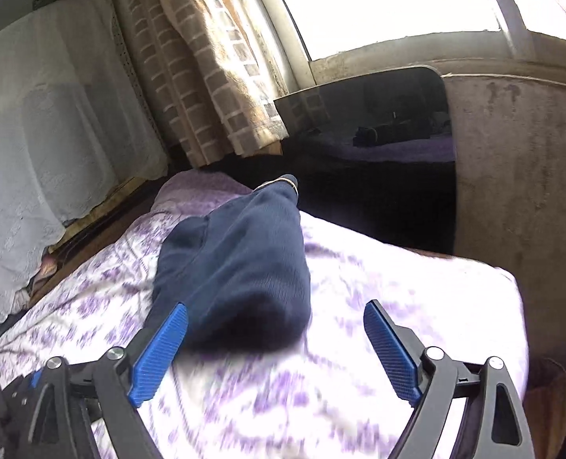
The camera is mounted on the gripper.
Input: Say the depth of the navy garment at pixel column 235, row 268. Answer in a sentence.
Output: From where the picture was taken, the navy garment at pixel column 235, row 268 is about 21 centimetres away.
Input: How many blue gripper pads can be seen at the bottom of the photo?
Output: Two
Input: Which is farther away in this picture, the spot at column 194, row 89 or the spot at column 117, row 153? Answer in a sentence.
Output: Comparing how far the spot at column 194, row 89 and the spot at column 117, row 153 are from the camera, the farther is the spot at column 117, row 153.
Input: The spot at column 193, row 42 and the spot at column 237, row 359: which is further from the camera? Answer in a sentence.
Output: Of the spot at column 193, row 42 and the spot at column 237, row 359, the more remote from the camera is the spot at column 193, row 42.
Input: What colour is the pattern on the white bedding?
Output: Purple
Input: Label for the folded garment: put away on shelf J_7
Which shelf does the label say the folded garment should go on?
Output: Shelf J_7
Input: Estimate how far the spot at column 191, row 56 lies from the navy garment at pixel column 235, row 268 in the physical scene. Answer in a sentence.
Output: From the navy garment at pixel column 235, row 268 to the spot at column 191, row 56 it is 48 centimetres.
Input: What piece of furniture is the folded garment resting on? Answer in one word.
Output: Bed
